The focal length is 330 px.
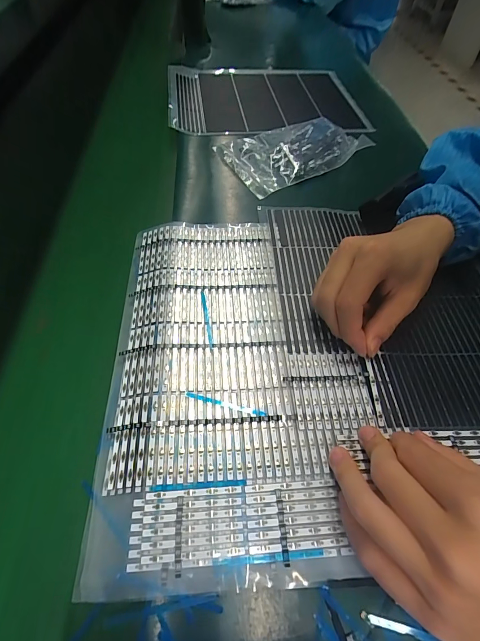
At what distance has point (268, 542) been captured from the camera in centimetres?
19.8

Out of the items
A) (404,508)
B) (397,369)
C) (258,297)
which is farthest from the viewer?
(258,297)

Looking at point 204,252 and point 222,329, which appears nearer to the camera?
point 222,329

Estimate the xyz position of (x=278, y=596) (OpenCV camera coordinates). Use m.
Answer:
(0.022, 0.157, 0.188)

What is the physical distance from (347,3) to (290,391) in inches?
51.92

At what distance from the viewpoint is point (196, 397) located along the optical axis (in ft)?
0.81

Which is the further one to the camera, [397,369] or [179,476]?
[397,369]

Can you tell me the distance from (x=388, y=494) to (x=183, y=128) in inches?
19.52

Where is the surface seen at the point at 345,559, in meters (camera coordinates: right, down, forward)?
(0.063, 0.143, 0.196)

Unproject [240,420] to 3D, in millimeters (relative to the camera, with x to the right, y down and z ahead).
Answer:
(0, 73, 239)

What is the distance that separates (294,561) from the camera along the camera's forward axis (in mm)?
194

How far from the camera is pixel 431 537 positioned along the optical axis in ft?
0.49

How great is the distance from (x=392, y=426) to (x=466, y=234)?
194 mm

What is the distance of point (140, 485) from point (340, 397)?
0.15 m

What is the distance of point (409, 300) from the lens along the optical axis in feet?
0.87

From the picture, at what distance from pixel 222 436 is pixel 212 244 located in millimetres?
195

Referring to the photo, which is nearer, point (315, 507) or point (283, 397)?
point (315, 507)

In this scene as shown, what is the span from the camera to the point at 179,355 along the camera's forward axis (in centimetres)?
26.5

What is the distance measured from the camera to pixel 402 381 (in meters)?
0.26

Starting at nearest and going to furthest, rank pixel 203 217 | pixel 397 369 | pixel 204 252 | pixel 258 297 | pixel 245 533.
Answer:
pixel 245 533
pixel 397 369
pixel 258 297
pixel 204 252
pixel 203 217

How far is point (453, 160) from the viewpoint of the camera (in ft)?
1.17

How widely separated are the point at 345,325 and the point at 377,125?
16.62 inches

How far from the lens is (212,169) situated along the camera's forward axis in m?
0.42
